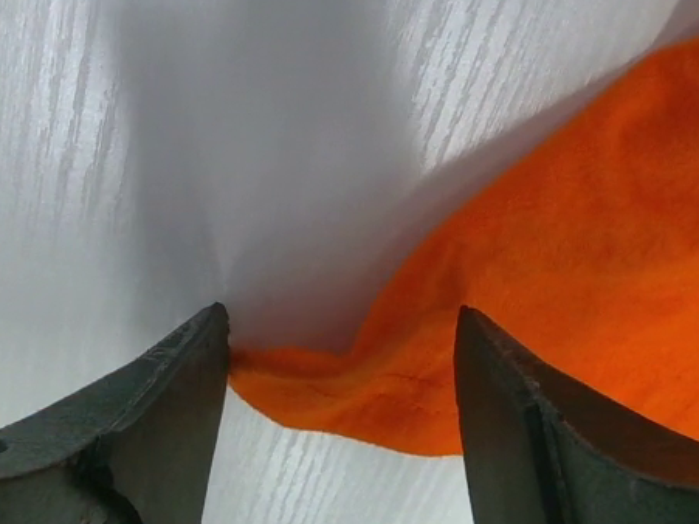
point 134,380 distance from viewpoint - 0.100 m
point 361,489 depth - 0.186 m
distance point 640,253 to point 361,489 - 0.097 m
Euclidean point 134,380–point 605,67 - 0.105 m
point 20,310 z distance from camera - 0.144 m
